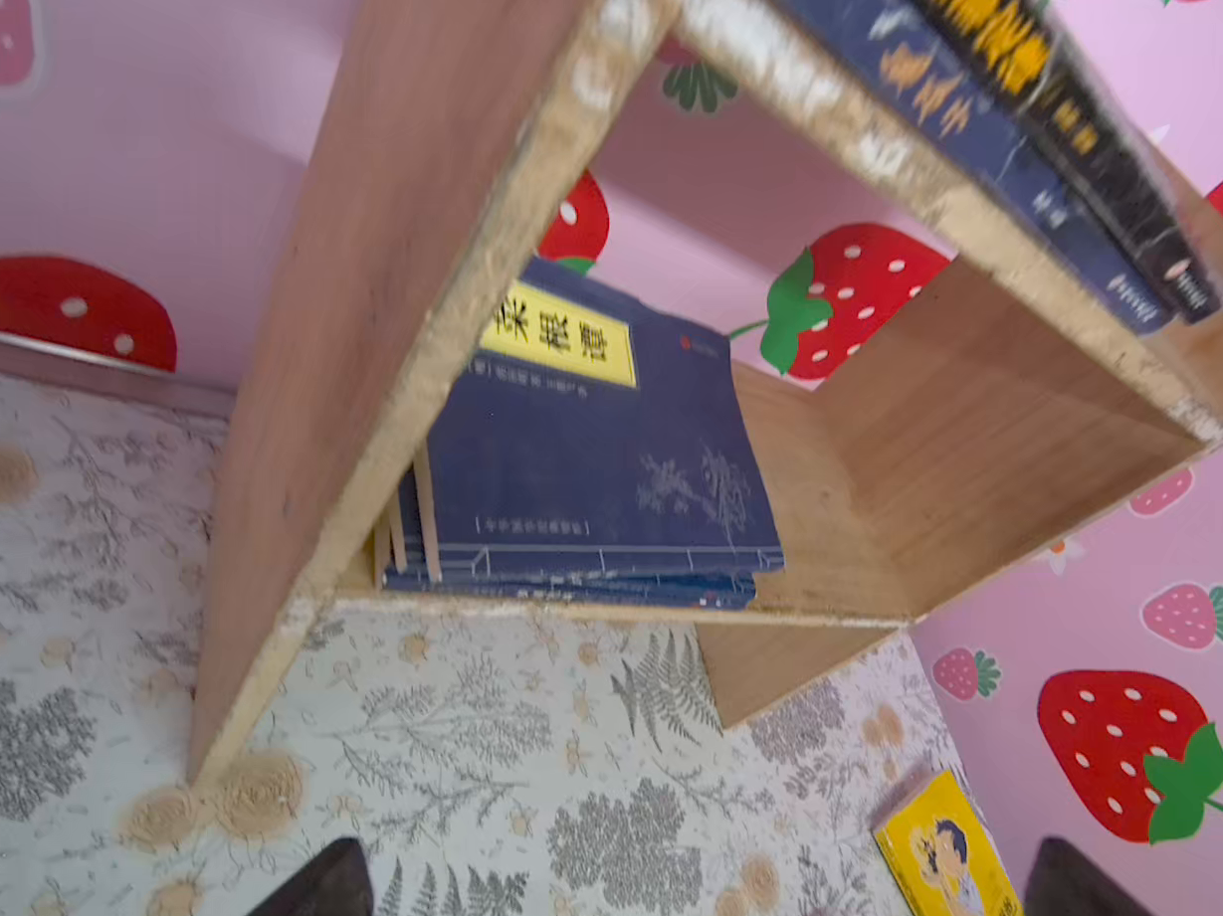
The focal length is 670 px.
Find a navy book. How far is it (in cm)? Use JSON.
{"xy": [588, 447], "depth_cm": 27.8}
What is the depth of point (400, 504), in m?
0.224
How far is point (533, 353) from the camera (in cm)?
27.2
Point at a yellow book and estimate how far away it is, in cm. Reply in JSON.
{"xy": [933, 840], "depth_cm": 65.8}
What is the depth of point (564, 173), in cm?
13.0
